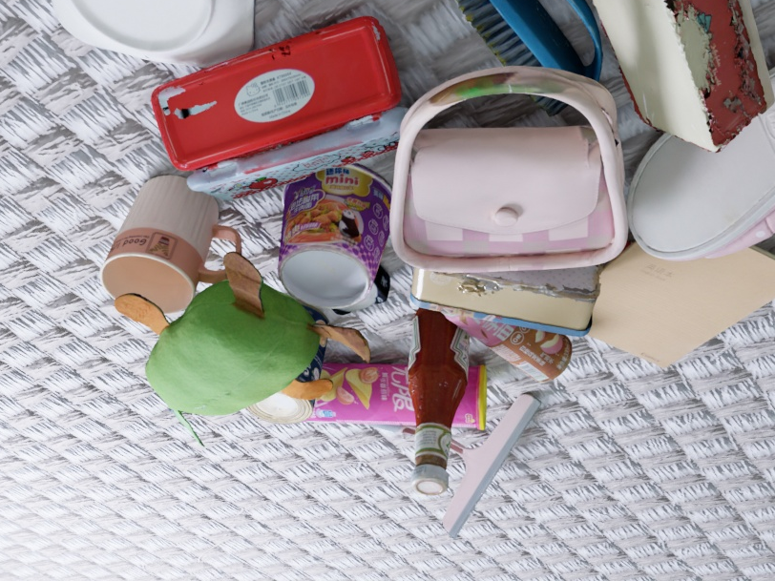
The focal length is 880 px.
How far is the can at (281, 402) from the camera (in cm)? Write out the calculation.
Edges: (324, 314), (266, 421)
Real size ≈ 12.8 cm
Size in pixels = √((324 - 266)² + (421 - 314)²) = 122 px
Depth = focal length × real size / size in pixels = 880 × 12.8 / 122 = 92.3 cm
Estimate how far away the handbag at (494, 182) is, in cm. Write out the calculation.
Edges: (393, 169), (624, 169)
Real size ≈ 17.6 cm
Size in pixels = 624 - 393 = 231 px
Depth = focal length × real size / size in pixels = 880 × 17.6 / 231 = 67.0 cm
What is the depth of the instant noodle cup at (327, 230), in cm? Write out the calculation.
Edges: (337, 167), (337, 314)
Real size ≈ 13.2 cm
Size in pixels = 314 - 167 = 147 px
Depth = focal length × real size / size in pixels = 880 × 13.2 / 147 = 79.0 cm
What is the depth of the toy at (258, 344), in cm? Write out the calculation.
Edges: (166, 404), (357, 329)
Real size ≈ 18.2 cm
Size in pixels = √((357 - 166)² + (404 - 329)²) = 205 px
Depth = focal length × real size / size in pixels = 880 × 18.2 / 205 = 78.1 cm
